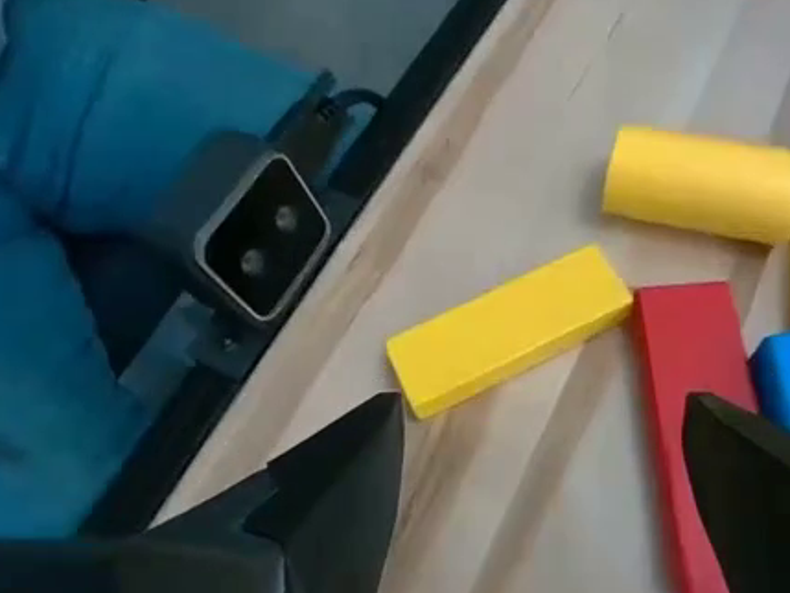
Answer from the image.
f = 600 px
To push the small blue rectangular block at <789, 363> toward the yellow block at <494, 336>, should I put my hand on the left or right side of the small blue rectangular block at <789, 363>, as seen from the camera? -> Right.
To list the yellow block at <494, 336> ahead of the small blue rectangular block at <789, 363> when naming things across the image from one edge to the other, which edge, left or right, do you begin at? -> Left.
